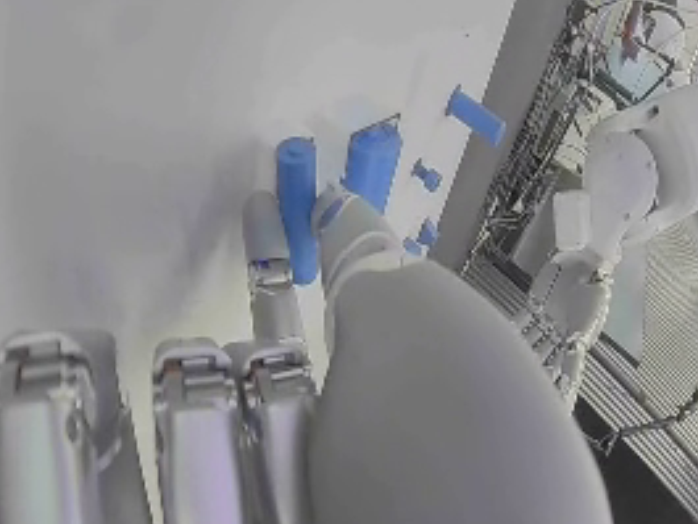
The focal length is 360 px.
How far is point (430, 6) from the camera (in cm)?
16.8
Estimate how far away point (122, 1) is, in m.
0.065
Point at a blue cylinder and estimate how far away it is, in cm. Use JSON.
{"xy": [375, 154], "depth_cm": 15.0}
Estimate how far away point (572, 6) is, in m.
0.482
